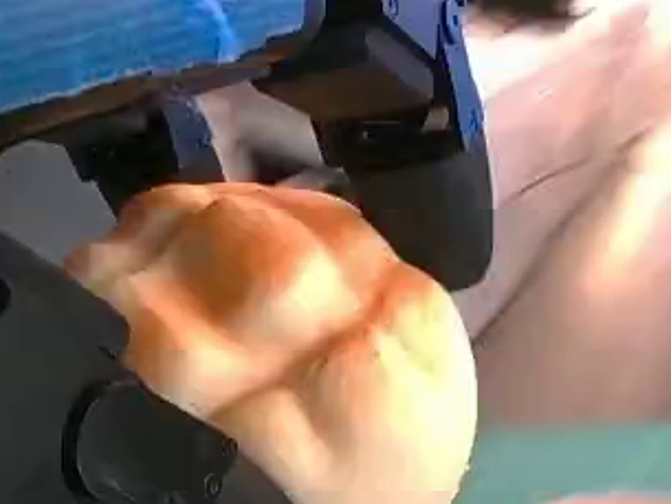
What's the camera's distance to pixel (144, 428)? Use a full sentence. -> From the lens, pixel (144, 428) is about 9.5 centimetres away.
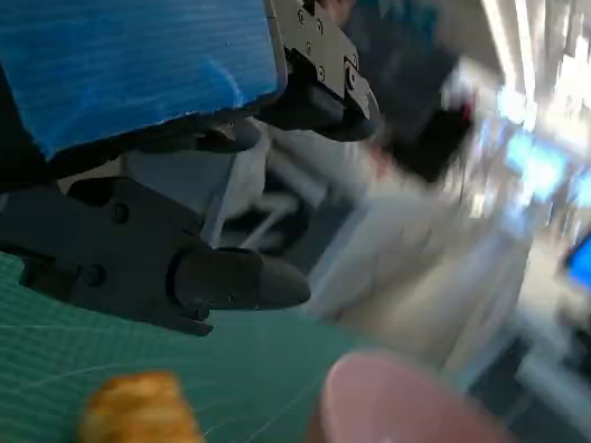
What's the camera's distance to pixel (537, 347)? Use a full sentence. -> From the lens, pixel (537, 347) is about 102.7 centimetres away.
